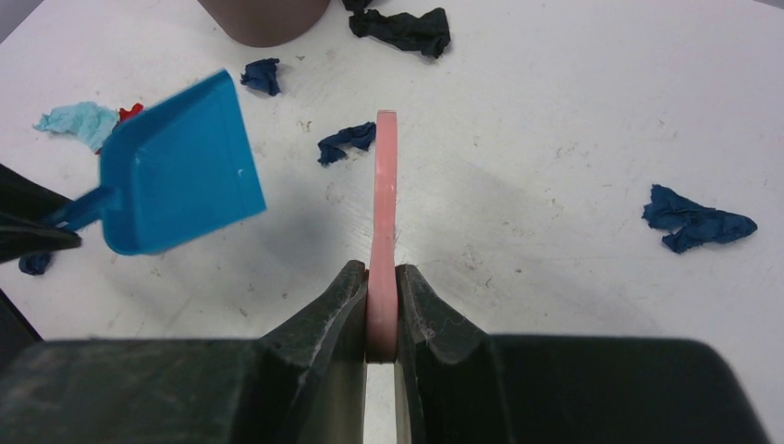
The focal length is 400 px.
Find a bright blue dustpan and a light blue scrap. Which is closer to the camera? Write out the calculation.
Bright blue dustpan: at (176, 171), depth ≈ 29.4 cm
Light blue scrap: at (79, 120), depth ≈ 49.1 cm
Compare the depths: 29.4 < 49.1
Answer: bright blue dustpan
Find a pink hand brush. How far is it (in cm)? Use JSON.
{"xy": [385, 185], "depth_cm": 17.4}
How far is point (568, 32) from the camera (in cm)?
42.3
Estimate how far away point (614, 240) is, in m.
0.35
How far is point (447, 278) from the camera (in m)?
0.37
